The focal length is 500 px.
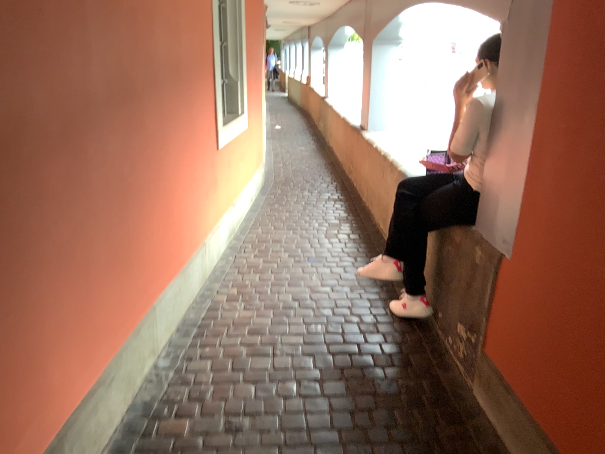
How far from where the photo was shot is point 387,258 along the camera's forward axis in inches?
97.7

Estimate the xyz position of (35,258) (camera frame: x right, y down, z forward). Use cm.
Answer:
(-71, 8, 136)

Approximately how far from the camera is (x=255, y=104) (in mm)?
4805

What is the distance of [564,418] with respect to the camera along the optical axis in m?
1.51

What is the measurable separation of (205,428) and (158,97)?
1.41m

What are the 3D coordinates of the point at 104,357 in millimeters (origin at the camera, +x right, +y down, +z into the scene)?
(-700, 469, 1810)

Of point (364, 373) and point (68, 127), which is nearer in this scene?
point (68, 127)

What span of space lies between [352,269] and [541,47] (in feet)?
6.46

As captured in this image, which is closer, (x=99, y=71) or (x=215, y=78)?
(x=99, y=71)

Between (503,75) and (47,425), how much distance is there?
1.96m

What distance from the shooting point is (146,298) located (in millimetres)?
2211

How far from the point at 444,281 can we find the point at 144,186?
1502 mm

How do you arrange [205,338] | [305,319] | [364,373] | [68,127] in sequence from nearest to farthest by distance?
[68,127] → [364,373] → [205,338] → [305,319]

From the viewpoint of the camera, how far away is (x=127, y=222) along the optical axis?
1.97 metres

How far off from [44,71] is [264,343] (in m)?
1.61

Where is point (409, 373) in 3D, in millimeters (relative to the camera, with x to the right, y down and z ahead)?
(505, 663, 2266)

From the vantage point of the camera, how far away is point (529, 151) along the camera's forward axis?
1747 mm

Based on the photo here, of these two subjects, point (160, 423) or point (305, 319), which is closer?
point (160, 423)

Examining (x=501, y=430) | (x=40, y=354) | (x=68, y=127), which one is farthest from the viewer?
(x=501, y=430)

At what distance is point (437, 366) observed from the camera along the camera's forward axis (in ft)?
7.61

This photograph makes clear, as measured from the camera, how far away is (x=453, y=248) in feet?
7.79

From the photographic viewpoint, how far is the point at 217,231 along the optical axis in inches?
134

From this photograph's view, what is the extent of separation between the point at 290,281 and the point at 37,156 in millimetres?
2028
